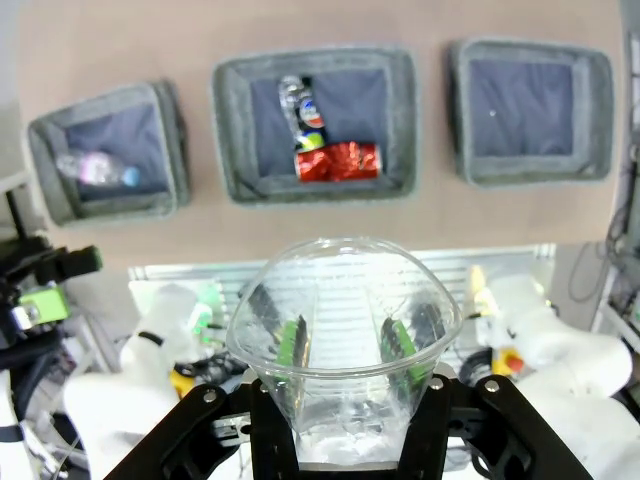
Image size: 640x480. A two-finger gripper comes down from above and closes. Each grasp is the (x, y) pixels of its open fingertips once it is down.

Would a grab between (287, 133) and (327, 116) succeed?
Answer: Yes

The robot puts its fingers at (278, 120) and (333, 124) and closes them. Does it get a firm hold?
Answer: Yes

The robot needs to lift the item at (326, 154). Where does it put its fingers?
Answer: [[288, 136], [330, 127]]

